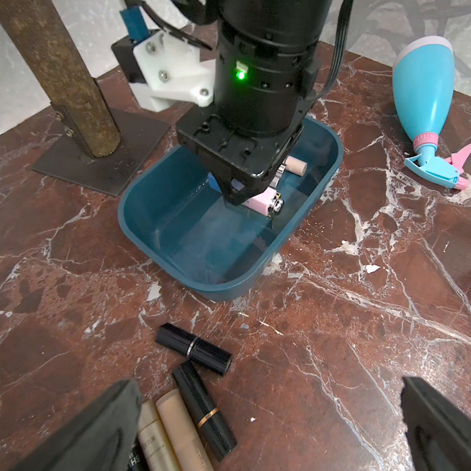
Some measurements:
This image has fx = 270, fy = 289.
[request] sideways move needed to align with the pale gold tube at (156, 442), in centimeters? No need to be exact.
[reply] Left 9 centimeters
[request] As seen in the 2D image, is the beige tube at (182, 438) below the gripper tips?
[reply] Yes
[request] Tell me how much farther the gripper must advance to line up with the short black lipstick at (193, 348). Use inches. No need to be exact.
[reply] About 5 inches
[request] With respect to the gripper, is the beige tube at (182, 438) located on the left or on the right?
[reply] Left
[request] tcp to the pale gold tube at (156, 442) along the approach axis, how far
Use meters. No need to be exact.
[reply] About 0.06 meters
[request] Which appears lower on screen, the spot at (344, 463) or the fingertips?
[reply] The spot at (344, 463)
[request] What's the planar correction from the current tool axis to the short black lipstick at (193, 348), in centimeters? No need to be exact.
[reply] Left 7 centimeters, down 11 centimeters
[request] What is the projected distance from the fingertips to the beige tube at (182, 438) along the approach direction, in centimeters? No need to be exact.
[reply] About 7 centimeters
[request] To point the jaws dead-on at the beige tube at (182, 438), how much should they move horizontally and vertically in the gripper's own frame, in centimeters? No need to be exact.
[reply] Left 7 centimeters, down 15 centimeters
